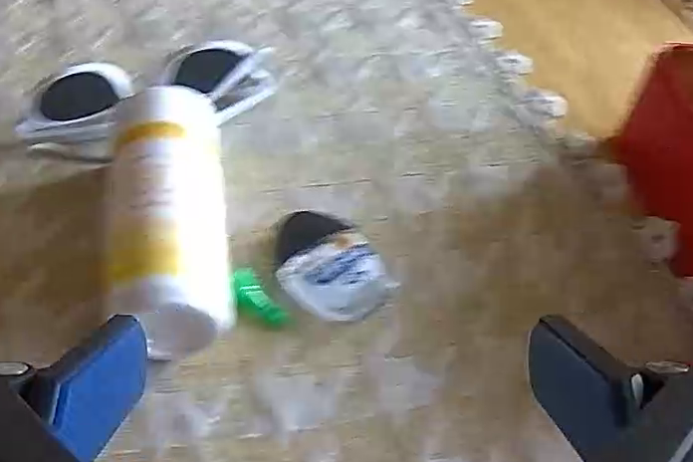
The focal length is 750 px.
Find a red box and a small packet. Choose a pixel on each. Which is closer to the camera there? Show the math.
Red box: pixel (676, 173), depth ≈ 32.5 cm
Small packet: pixel (338, 268), depth ≈ 28.9 cm
Depths: 28.9 < 32.5
Closer: small packet
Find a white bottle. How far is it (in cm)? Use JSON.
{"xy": [165, 218], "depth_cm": 26.1}
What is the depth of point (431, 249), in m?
0.321
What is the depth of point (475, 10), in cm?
46.0
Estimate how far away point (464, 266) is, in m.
0.317
